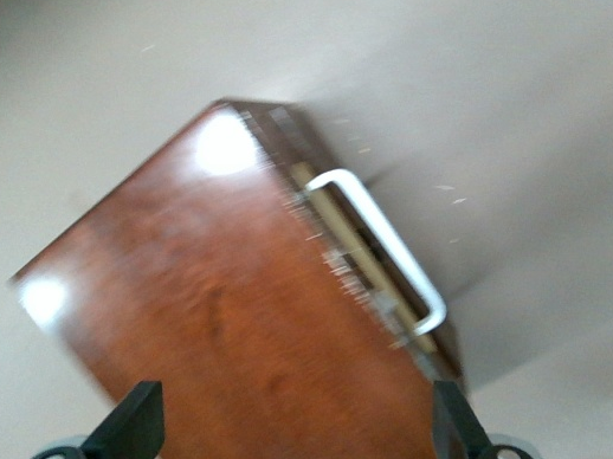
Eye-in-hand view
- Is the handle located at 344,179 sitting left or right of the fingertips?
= right
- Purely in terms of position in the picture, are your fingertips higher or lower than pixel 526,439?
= higher
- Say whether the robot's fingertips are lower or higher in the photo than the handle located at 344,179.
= lower
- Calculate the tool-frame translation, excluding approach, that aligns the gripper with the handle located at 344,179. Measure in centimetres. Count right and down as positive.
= [2.5, -7.6]
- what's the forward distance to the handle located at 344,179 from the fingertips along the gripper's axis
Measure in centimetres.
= 22.9
